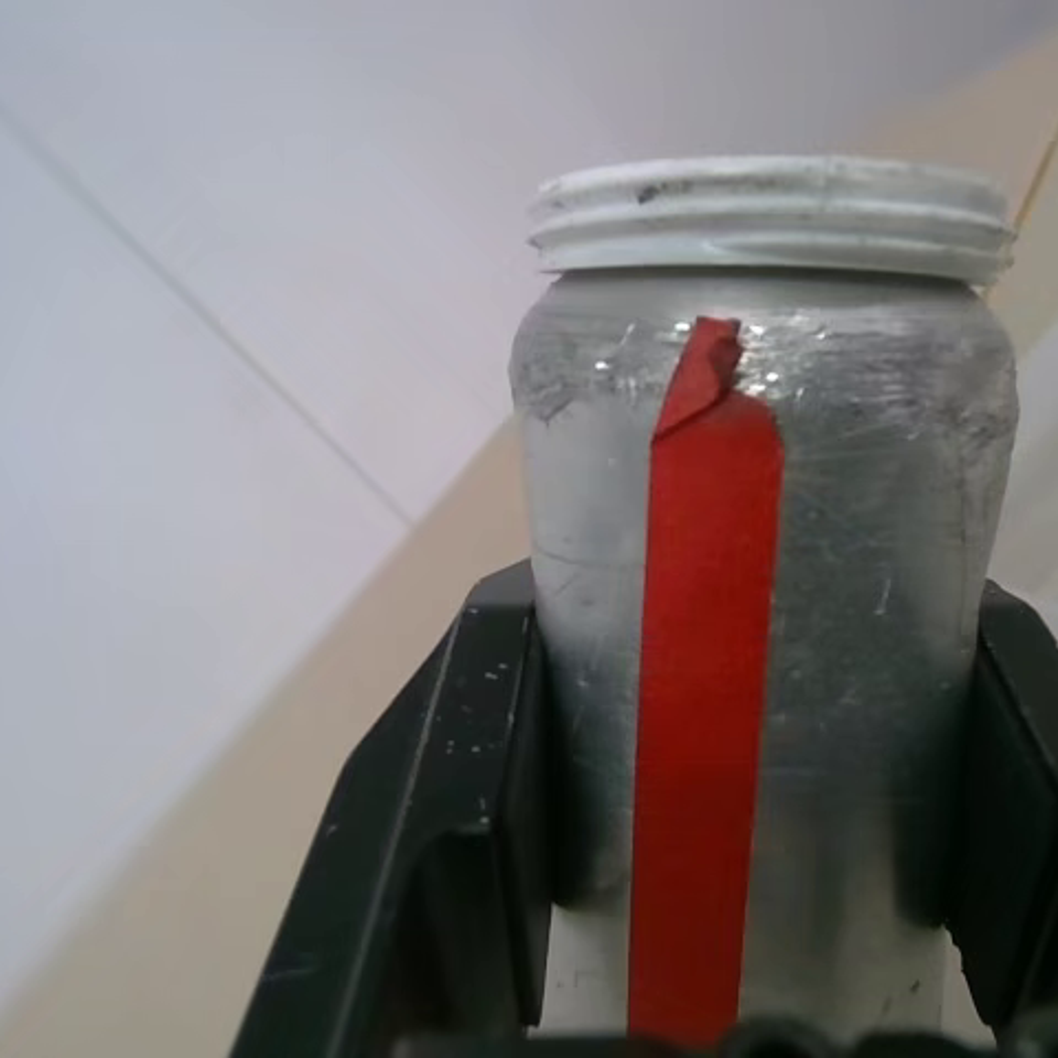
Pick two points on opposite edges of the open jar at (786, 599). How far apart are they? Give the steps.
Physical size ≈ 3.5 cm
Edges: (536, 606), (978, 594)
Size in the image = sqrt((978 - 536)^2 + (606 - 594)^2) = 442 px
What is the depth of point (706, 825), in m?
0.066
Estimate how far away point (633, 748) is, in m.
0.067
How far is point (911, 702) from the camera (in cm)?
6.6
